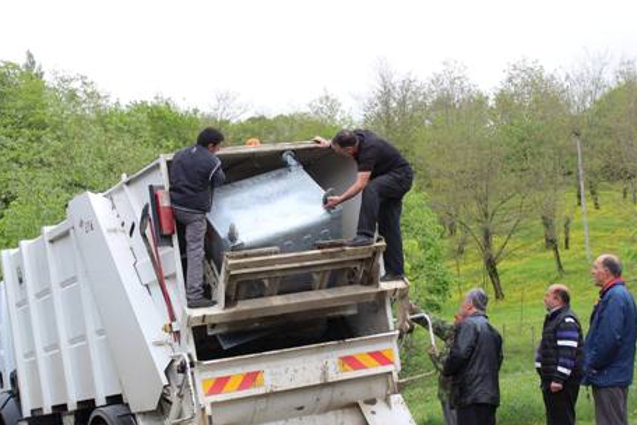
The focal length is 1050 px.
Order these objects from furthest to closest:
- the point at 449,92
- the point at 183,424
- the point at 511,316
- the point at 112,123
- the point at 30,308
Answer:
the point at 449,92 > the point at 511,316 > the point at 112,123 > the point at 30,308 > the point at 183,424

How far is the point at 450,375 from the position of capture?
8629 millimetres

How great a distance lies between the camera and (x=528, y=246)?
55.9 m

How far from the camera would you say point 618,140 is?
166 ft

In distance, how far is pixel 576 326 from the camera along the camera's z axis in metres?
8.75

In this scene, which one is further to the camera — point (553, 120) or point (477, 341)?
point (553, 120)

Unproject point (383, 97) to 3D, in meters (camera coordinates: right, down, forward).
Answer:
(3.73, -6.63, 60.59)

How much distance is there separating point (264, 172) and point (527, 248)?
4805 centimetres

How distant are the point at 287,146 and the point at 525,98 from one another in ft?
177

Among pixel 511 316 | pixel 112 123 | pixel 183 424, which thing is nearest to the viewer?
pixel 183 424

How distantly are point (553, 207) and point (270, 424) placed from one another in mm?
42806

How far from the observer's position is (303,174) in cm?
900

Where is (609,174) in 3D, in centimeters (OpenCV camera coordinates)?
(1494, -196, 5441)

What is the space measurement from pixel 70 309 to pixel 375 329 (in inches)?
116

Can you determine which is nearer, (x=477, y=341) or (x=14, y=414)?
(x=477, y=341)

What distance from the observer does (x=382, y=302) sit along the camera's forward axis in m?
9.06

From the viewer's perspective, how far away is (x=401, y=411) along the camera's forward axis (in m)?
9.22

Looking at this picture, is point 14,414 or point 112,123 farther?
point 112,123

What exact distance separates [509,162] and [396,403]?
1754 inches

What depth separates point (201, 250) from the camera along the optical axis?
818 centimetres

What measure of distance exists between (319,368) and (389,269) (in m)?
1.05

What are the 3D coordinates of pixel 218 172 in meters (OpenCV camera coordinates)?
(-0.81, -0.32, 8.45)

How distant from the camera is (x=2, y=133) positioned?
160 feet
